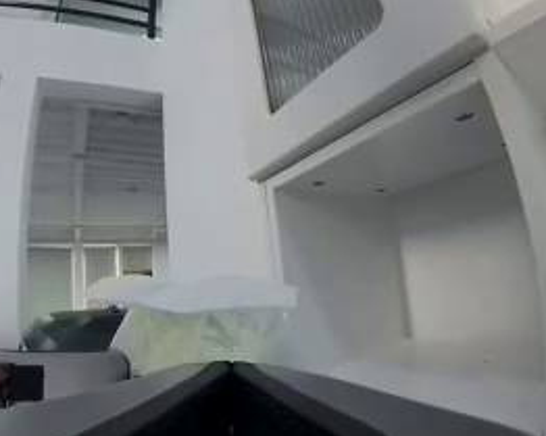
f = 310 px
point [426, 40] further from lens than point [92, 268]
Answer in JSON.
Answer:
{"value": false}
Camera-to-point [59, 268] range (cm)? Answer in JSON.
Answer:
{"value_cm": 473.2}
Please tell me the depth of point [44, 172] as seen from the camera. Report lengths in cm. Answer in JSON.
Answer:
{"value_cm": 257.6}
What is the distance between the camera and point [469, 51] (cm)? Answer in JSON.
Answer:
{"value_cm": 18.5}
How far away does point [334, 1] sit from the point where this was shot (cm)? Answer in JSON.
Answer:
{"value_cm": 27.8}
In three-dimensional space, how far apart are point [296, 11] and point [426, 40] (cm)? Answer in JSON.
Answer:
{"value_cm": 18.9}
